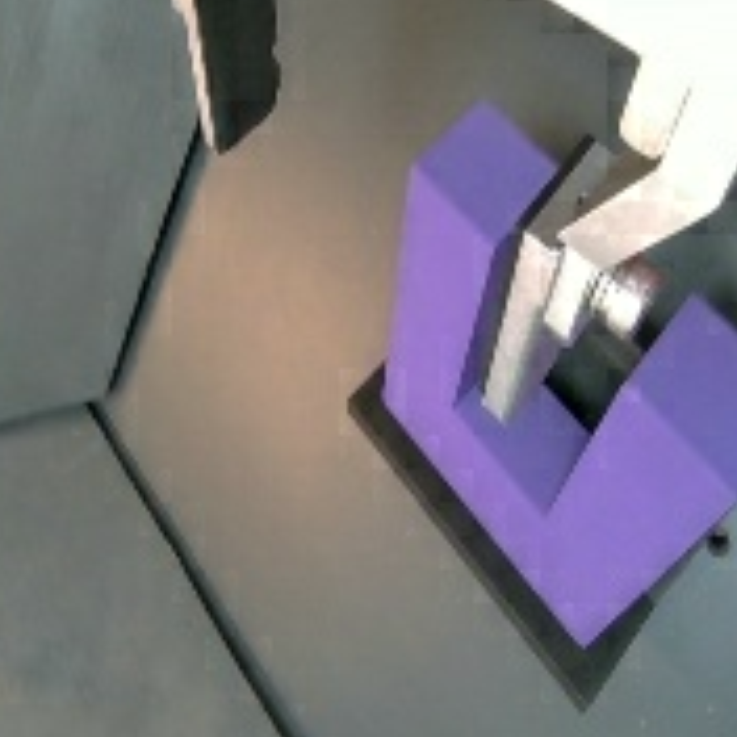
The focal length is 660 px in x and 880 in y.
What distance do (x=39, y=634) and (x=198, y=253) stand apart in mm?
183

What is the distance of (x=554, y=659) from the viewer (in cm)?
22.8

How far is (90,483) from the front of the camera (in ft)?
1.264

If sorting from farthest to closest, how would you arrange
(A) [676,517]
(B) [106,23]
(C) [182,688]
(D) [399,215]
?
(C) [182,688]
(B) [106,23]
(D) [399,215]
(A) [676,517]

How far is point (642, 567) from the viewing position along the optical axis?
0.181 meters

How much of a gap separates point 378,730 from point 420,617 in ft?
0.171

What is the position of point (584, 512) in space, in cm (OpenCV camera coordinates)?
(6.2, 3.1, 19.1)

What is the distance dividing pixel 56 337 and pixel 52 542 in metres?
0.091

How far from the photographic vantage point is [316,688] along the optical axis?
1.087 feet

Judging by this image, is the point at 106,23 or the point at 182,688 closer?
the point at 106,23

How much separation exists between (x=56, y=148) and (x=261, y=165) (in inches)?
4.35

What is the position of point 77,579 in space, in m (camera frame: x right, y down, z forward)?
(-0.167, 0.091, 0.364)

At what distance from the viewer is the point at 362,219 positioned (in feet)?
0.972

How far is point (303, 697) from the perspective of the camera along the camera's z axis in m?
0.336

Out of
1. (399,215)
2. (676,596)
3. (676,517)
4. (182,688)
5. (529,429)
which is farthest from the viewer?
(182,688)

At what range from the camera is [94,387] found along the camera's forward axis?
0.386 m

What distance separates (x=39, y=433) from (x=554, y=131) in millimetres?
328

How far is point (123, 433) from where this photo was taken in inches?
15.59

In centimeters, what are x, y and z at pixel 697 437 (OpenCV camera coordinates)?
(7.3, 1.2, 15.0)

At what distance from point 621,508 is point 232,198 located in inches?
9.03

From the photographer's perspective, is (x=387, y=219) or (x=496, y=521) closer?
(x=496, y=521)

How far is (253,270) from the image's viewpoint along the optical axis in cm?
33.1

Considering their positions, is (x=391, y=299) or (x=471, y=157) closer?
(x=471, y=157)
